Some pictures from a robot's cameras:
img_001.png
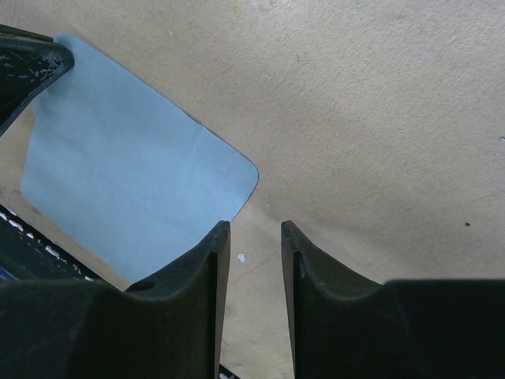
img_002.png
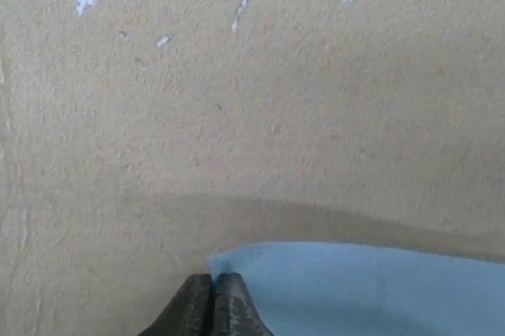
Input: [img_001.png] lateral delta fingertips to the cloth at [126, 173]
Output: 7.9 cm to the left.
